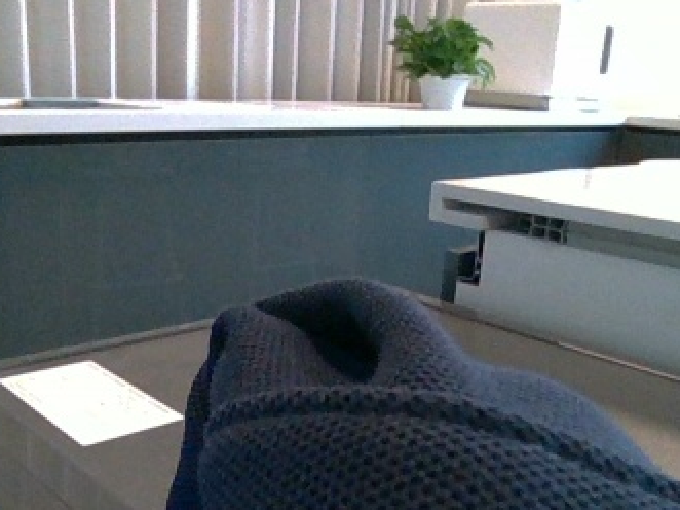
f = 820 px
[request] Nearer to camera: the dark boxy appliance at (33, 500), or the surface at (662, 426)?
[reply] the dark boxy appliance at (33, 500)
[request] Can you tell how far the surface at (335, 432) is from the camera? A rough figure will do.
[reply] 7 cm
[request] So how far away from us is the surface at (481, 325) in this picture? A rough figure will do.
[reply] 81 cm
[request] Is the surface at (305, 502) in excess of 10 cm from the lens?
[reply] no
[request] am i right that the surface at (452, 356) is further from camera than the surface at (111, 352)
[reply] no
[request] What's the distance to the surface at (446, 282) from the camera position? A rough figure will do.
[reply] 90 cm
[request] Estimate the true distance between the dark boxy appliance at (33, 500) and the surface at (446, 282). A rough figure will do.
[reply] 57 cm
